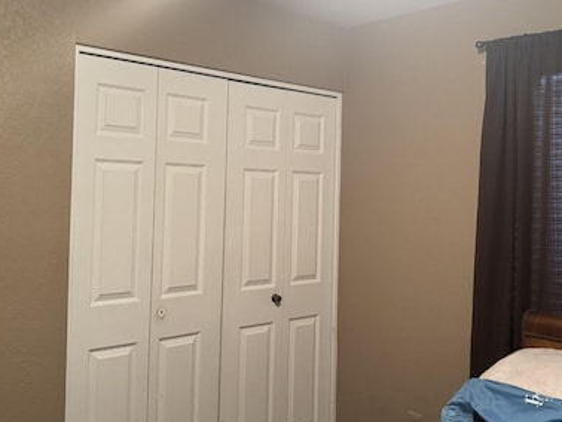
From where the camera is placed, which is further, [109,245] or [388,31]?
[388,31]

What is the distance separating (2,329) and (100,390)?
514 mm

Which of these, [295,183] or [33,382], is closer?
[33,382]

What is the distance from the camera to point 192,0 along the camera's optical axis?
2981 mm

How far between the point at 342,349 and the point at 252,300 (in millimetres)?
718

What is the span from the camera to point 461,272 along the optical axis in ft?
10.1

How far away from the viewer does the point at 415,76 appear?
3.28 metres

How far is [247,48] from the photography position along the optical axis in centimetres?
319

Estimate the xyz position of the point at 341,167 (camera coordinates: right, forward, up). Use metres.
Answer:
(0.36, 3.68, 0.26)

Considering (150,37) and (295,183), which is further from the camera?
(295,183)

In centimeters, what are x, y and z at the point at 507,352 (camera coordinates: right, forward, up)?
(102, 277, -64)

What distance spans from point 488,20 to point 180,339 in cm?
214

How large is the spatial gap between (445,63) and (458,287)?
115 centimetres

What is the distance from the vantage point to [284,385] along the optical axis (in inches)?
137

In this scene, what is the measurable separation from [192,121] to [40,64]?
715 mm

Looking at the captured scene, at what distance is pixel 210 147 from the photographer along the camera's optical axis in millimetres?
3101

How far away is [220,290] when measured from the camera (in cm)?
319

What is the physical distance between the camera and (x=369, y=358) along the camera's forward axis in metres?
3.53

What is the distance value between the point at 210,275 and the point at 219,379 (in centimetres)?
52

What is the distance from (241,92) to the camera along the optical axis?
3.21 metres

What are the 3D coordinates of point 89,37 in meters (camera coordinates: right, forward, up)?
(-0.80, 2.71, 0.73)
